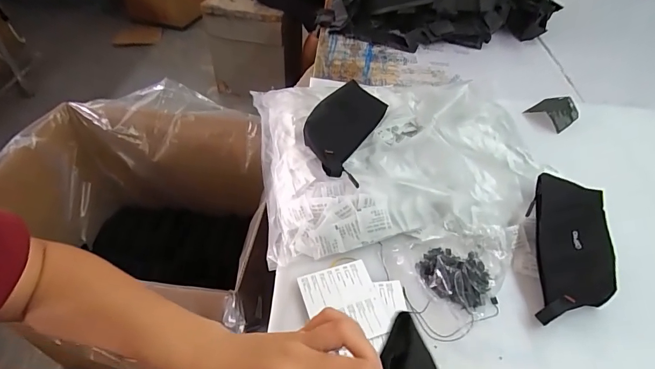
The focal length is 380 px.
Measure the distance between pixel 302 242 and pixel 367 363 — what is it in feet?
0.95

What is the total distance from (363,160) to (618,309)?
38.8cm

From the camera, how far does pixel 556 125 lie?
2.505 feet

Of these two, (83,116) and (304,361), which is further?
(83,116)

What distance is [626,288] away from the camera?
0.50 metres

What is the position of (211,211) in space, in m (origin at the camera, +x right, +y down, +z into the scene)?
(-0.376, 0.088, 1.230)

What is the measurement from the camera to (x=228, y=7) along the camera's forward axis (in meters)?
1.81

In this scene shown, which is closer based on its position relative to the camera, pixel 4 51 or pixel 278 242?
pixel 278 242

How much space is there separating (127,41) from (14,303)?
2.61 metres

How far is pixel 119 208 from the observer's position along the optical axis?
123.7 cm

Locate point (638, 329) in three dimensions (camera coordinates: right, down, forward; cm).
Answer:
(38.7, 18.1, 47.3)

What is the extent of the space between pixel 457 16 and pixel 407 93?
0.42 meters

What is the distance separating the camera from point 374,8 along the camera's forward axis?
1.02 metres

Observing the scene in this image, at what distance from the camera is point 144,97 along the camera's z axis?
0.97m

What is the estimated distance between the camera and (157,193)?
1.20 meters

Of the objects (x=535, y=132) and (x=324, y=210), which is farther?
(x=535, y=132)

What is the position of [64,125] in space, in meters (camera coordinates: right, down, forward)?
(-0.696, -0.157, 1.004)

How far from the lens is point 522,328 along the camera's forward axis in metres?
0.47

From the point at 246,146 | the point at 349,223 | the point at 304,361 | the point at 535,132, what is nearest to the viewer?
the point at 304,361

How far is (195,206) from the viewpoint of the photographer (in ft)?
4.02

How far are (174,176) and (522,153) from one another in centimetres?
92.6

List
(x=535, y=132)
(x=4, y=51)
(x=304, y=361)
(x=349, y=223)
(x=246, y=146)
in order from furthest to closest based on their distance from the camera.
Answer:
(x=4, y=51) > (x=246, y=146) > (x=535, y=132) > (x=349, y=223) > (x=304, y=361)

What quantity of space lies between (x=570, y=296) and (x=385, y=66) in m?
0.64
